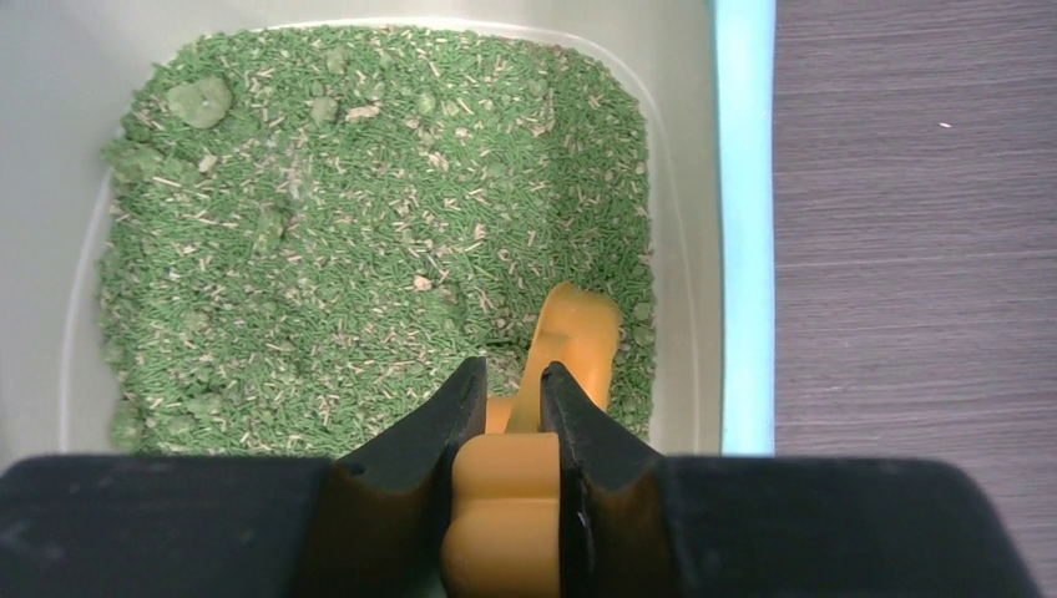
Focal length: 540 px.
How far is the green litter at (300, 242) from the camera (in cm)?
28.3
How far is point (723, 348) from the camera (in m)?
0.148
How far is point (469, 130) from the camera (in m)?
0.295
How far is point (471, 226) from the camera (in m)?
0.291
